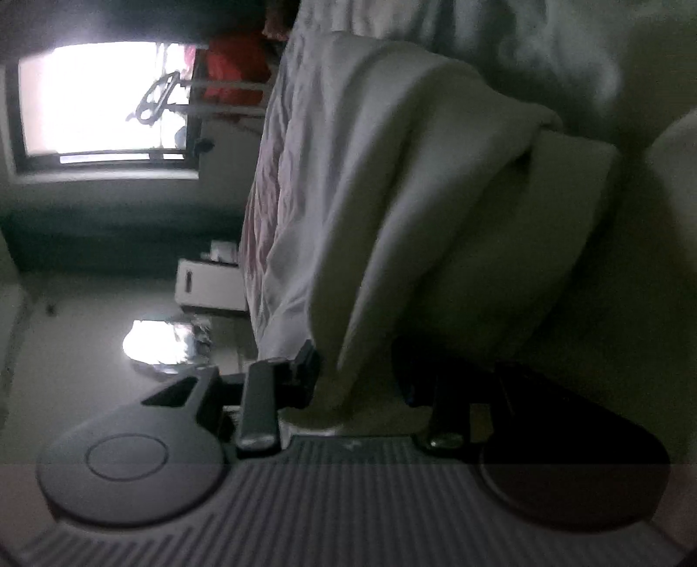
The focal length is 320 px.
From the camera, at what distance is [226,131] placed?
62.09 inches

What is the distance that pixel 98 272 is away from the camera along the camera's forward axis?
185.1cm

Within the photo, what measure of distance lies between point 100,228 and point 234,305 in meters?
1.221

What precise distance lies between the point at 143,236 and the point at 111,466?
7.414ft

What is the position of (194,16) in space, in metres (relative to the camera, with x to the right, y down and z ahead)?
(-0.725, -1.158, 0.975)

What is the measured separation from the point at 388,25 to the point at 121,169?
209.5 cm

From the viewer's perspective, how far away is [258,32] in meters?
1.026

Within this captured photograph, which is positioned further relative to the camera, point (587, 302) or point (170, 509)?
point (587, 302)

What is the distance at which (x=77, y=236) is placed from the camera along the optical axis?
1.604 meters

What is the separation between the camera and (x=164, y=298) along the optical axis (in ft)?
6.450

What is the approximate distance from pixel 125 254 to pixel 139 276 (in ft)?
0.730

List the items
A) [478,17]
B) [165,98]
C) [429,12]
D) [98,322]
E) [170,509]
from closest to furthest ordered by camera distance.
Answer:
[170,509] < [478,17] < [429,12] < [165,98] < [98,322]

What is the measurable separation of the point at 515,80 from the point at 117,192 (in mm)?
2210

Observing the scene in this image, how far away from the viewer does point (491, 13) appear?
0.340 feet

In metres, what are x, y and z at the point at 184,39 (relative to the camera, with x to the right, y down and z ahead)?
(-0.787, -1.077, 1.045)

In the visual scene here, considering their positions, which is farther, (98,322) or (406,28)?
(98,322)

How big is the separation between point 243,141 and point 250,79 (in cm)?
58.9

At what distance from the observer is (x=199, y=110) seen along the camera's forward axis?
93.9 cm

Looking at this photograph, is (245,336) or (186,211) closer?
(245,336)

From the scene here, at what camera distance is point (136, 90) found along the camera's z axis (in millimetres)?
1347

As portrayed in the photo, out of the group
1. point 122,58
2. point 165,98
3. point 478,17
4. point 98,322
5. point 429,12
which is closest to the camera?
point 478,17

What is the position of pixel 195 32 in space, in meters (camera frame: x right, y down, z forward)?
(-0.730, -1.099, 1.037)

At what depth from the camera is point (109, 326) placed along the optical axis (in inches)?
64.96
